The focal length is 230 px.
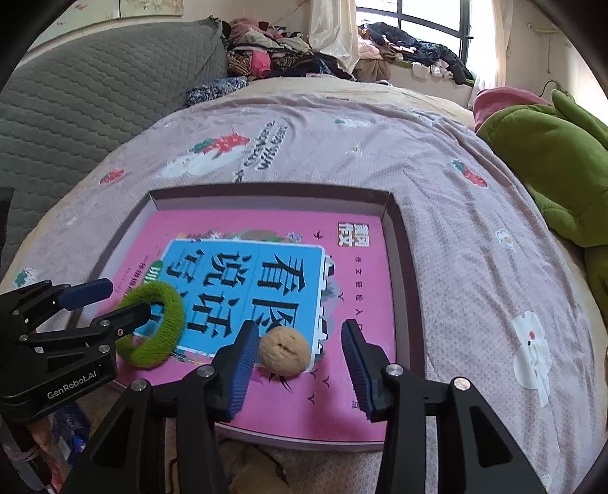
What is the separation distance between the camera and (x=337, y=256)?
20.9 centimetres

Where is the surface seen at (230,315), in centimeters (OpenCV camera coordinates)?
(-5.6, 3.9, 17.7)

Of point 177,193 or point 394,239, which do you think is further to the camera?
point 177,193

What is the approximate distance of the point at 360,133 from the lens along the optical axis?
0.39 metres

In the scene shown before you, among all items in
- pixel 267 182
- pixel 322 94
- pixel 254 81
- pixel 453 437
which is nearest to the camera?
pixel 453 437

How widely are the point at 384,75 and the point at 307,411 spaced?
265.4 centimetres

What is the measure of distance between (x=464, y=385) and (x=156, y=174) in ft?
1.51

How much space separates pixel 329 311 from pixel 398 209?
119 millimetres

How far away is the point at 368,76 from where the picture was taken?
1.65 meters

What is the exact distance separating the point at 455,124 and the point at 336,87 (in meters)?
0.64

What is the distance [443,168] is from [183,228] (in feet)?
1.28

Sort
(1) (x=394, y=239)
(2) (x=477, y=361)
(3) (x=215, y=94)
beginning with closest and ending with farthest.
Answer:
(2) (x=477, y=361)
(1) (x=394, y=239)
(3) (x=215, y=94)

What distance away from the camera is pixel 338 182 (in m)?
0.29

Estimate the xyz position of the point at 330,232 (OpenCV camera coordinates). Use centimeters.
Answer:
(2.8, -3.3, 22.7)

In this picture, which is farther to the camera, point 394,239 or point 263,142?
point 263,142

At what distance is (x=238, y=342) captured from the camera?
3.91 inches

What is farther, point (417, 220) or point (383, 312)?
point (417, 220)

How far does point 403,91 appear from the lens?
0.88m

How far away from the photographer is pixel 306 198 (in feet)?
0.80

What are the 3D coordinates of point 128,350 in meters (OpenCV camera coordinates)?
(-0.140, 0.068, 0.141)

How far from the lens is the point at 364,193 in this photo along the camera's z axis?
9.06 inches

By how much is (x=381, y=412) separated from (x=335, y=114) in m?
0.57

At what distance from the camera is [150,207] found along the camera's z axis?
259 millimetres
